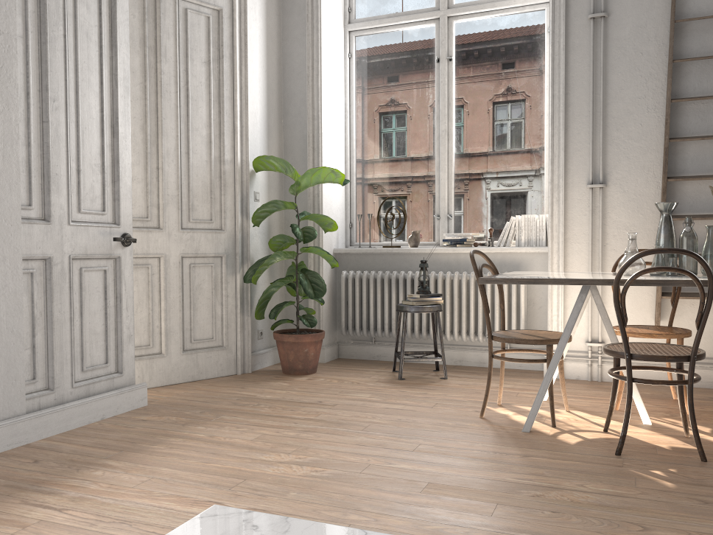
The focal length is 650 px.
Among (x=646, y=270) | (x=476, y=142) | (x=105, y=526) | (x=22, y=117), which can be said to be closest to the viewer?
(x=105, y=526)

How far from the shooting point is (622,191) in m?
4.49

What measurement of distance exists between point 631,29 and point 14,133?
152 inches

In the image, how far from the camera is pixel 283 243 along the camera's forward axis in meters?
5.05

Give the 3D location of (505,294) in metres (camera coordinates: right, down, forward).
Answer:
(1.12, 0.20, 4.89)

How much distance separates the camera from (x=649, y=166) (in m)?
4.42

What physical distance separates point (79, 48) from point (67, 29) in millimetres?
114

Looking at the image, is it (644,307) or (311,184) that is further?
(311,184)

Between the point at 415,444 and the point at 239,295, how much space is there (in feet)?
7.26

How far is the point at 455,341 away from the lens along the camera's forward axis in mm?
5235

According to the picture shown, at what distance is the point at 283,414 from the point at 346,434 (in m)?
0.54

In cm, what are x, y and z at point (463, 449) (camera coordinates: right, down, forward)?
(49, 84, 298)

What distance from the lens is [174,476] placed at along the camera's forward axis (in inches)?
104

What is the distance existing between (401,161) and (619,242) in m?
1.96

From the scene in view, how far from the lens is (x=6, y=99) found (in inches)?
120

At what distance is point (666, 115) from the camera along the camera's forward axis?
4280 mm

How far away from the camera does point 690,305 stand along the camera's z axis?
434 cm

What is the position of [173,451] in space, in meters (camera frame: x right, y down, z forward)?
(-0.84, 0.84, 2.98)

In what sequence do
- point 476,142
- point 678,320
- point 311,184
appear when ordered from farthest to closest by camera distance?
1. point 476,142
2. point 311,184
3. point 678,320

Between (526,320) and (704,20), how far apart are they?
91.8 inches

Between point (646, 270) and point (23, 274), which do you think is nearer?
point (646, 270)

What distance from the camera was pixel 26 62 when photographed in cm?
319

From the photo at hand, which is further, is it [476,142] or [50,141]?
[476,142]
